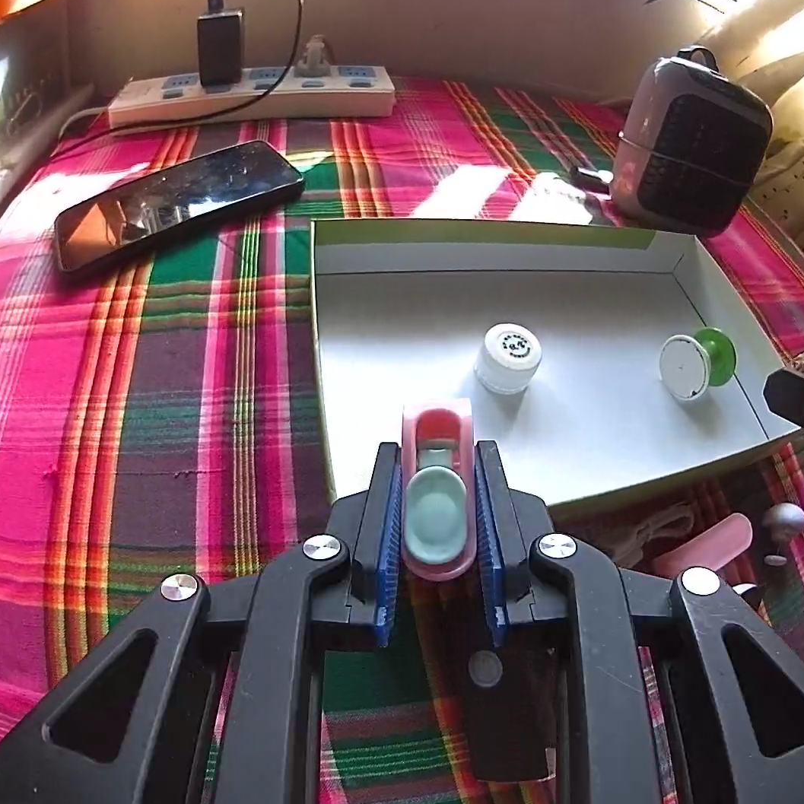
Does reaching the power strip with the camera take a longer move than reaching the phone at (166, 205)?
=> Yes.
Would moving the phone a bit to the right, as the camera sees it, bring it sideways closer to the white cap at (509, 360)?
=> Yes.
If two balls were rolled at equal speed straight from the camera, one to the power strip and one to the phone, which object would be hit later, the power strip or the phone?
=> The power strip.
Of the power strip or the white cap at (509, 360), which one would someone be wrong to call the one on the right in this photo?
=> The power strip.
If the arm reached for the image centre instead of the phone, which way would it need to shift to reach the phone, left or right?
=> Left.
